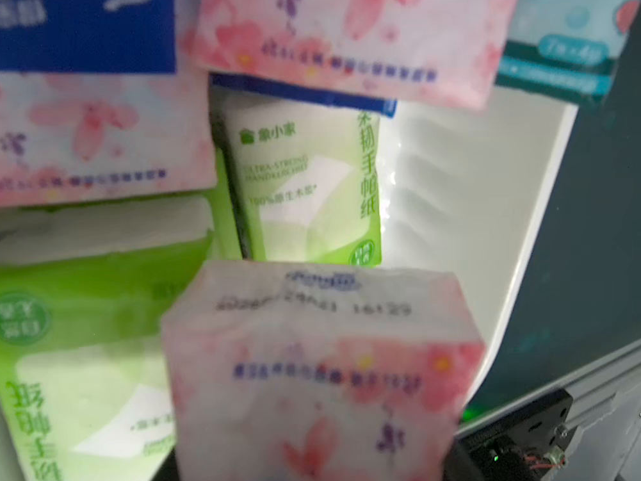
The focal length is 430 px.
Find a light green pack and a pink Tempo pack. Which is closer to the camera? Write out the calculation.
Light green pack: at (301, 146), depth ≈ 11.1 cm
Pink Tempo pack: at (322, 365), depth ≈ 5.8 cm
Comparison: 5.8 < 11.1
Answer: pink Tempo pack
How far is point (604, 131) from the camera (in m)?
0.24
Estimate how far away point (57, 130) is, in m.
0.07
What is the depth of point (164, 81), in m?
0.08
